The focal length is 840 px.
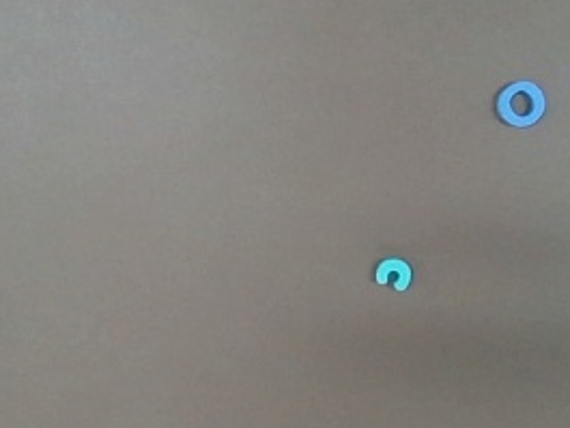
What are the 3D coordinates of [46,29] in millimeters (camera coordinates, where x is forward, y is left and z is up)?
(599, 172, 134)

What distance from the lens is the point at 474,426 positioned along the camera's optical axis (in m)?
0.63

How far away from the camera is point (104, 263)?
2.025ft

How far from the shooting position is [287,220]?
0.62m

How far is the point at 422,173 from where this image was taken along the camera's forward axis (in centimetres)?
61.3

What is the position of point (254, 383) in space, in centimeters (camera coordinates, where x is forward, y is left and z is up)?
(62.8, 2.3, -12.7)

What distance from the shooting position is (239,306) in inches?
24.48

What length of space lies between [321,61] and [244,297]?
183 mm

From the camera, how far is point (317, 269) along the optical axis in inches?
24.39

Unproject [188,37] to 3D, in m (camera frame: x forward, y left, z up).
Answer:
(0.601, 0.070, 0.128)

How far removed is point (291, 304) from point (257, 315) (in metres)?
0.03

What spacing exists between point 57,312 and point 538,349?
36.1cm

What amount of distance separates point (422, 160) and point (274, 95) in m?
0.12

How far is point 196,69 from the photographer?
0.60m

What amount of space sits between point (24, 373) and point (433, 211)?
328 millimetres

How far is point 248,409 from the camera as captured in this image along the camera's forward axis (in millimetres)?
630

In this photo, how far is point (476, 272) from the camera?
62.1 centimetres

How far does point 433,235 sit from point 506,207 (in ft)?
0.19
